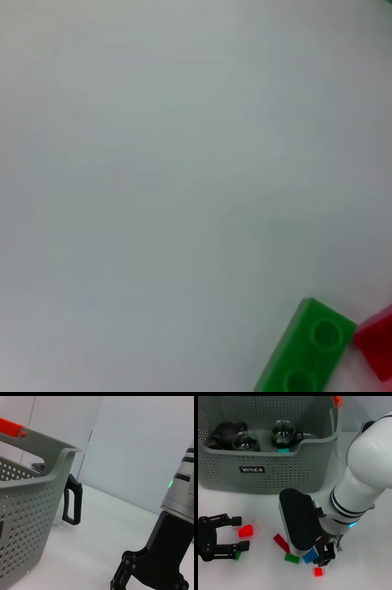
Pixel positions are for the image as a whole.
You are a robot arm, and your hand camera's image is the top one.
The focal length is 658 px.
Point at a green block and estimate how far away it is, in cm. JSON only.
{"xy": [305, 358], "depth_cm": 18.7}
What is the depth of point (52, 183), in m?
0.198
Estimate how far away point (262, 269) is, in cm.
19.9
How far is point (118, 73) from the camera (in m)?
0.206
